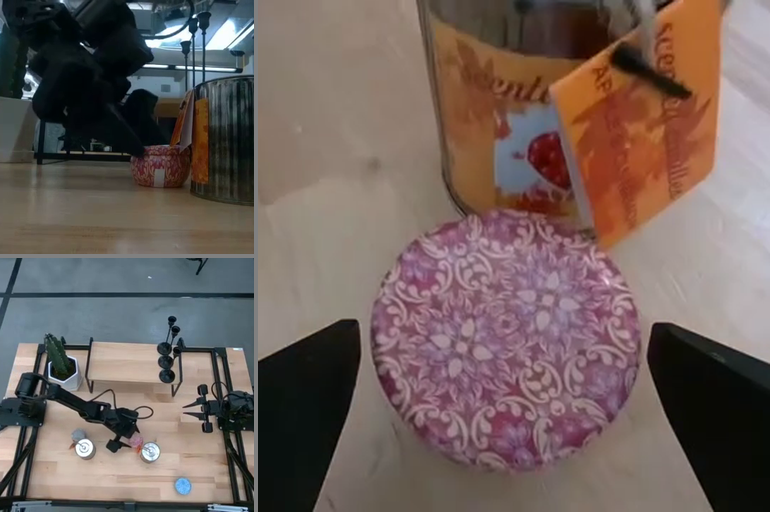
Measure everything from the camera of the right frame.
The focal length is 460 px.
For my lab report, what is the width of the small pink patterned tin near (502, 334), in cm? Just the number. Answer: 6.2
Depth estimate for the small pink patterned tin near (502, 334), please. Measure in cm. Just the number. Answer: 10.7
